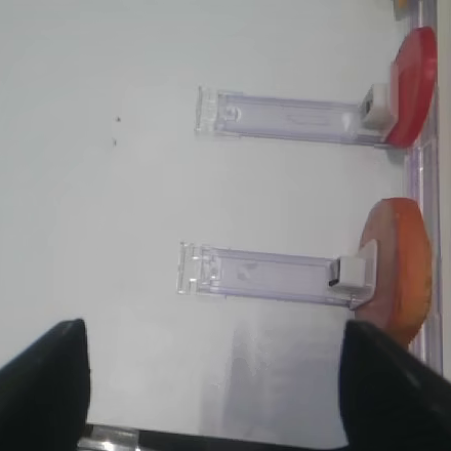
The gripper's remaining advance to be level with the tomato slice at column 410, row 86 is 24 centimetres.
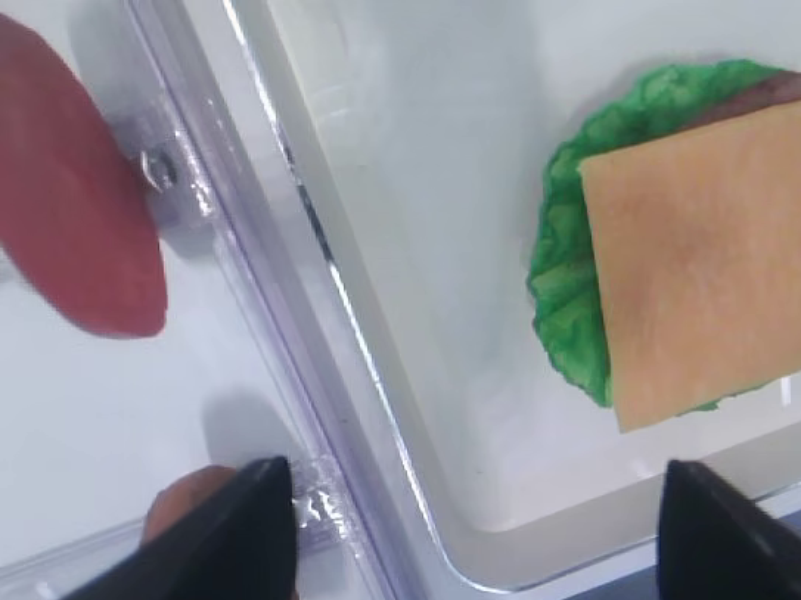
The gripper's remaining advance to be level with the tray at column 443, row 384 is 14 centimetres.
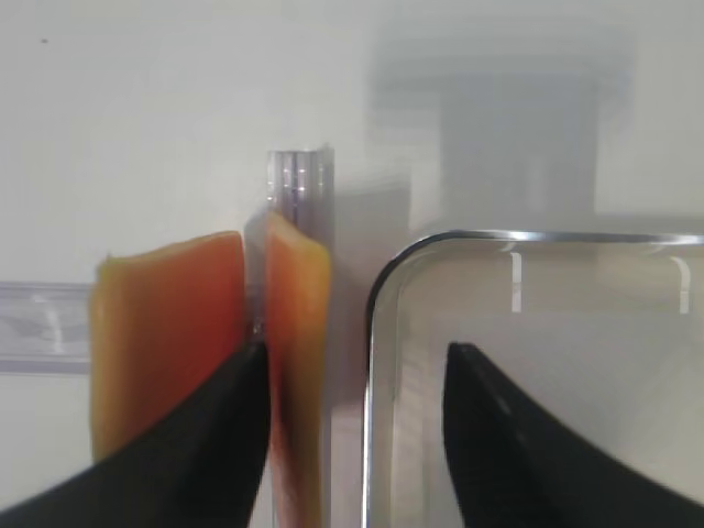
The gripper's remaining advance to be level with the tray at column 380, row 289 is 7 centimetres.
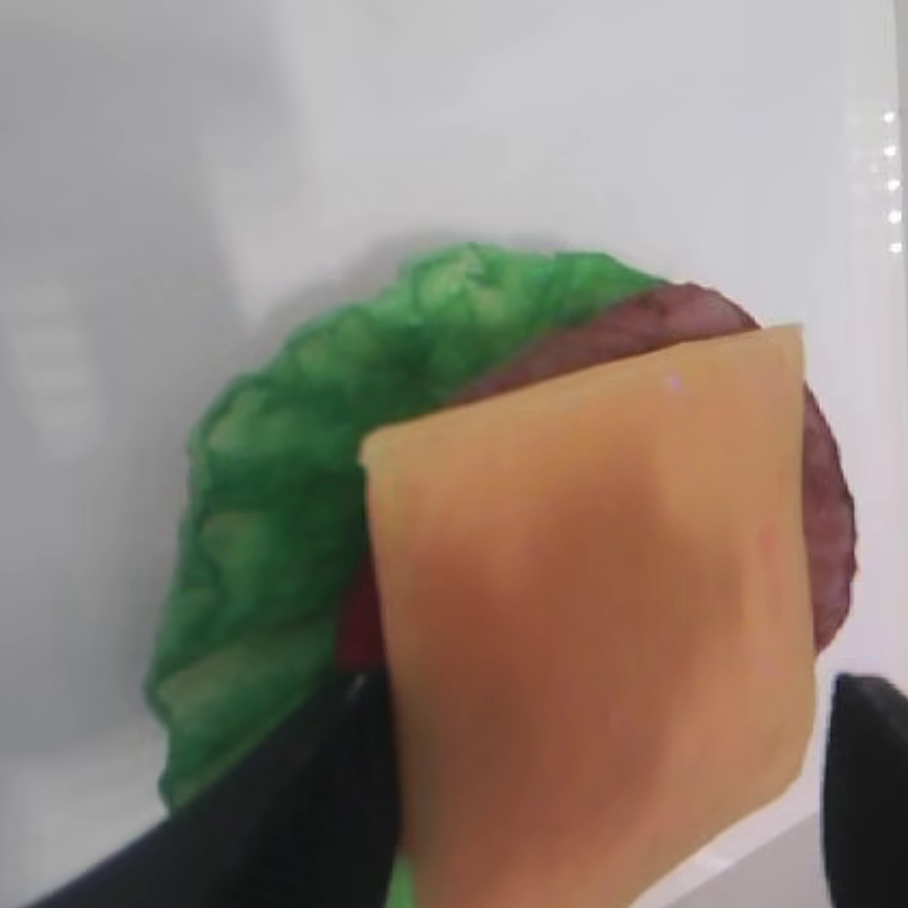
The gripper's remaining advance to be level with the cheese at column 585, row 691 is 2 centimetres.
